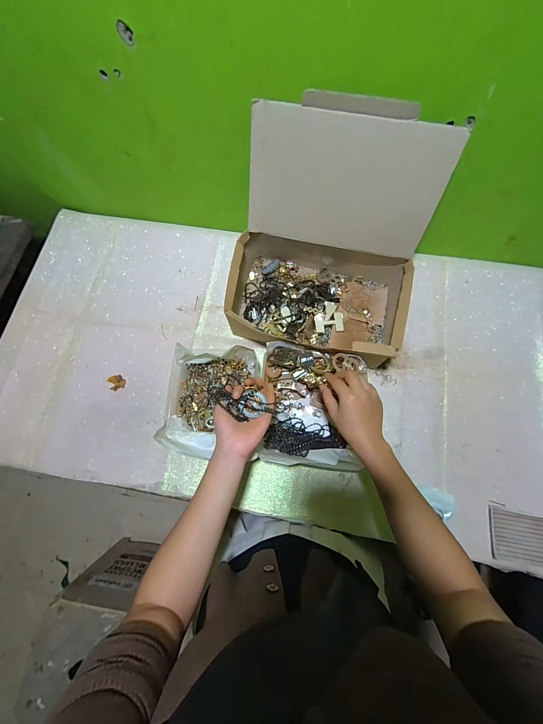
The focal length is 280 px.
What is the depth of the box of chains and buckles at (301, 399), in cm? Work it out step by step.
Edges: (312, 350), (312, 466)
True size ≈ 21.4 cm
Size in pixels = 466 − 350 = 116 px
Depth = focal length × true size / size in pixels = 280 × 21.4 / 116 = 51.7 cm
